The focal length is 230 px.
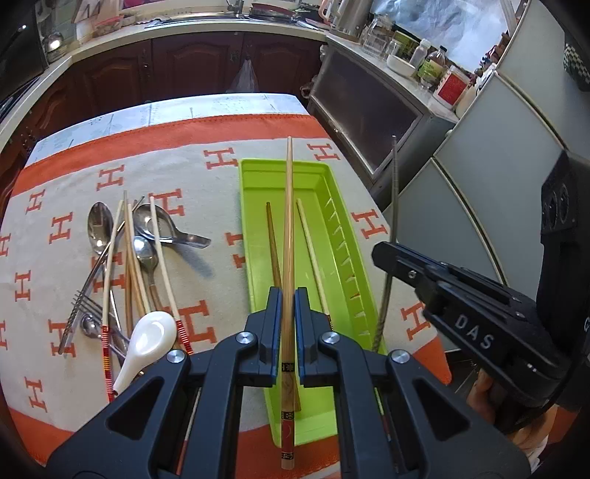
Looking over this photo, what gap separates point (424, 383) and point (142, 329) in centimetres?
21.3

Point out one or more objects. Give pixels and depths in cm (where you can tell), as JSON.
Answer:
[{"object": "white ceramic spoon", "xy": [148, 339], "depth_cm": 15.8}, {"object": "green tray", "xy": [254, 236], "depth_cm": 25.8}, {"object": "wooden chopstick", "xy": [288, 221], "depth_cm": 14.9}, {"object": "H-patterned cloth", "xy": [221, 177], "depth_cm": 29.3}, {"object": "fork", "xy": [93, 311]}]

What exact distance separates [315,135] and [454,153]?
0.388 metres

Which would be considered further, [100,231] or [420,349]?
[420,349]

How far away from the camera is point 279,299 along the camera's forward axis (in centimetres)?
10.9

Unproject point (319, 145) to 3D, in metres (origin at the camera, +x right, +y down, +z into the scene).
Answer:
(0.053, -0.152, 0.379)

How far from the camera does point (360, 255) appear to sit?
225 millimetres

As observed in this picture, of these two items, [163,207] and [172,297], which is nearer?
[172,297]

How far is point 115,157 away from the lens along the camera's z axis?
26.7 cm

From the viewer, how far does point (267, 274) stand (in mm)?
239

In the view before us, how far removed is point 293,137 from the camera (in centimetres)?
37.4

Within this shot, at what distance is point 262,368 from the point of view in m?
0.065

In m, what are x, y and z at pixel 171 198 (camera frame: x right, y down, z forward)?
(-0.149, -0.041, 0.258)

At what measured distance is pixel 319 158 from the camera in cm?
36.1

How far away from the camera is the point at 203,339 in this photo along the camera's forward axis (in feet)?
0.624

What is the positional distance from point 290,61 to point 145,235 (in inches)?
38.09

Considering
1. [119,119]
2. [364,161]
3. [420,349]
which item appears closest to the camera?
[420,349]

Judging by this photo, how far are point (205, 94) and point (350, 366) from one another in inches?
41.17
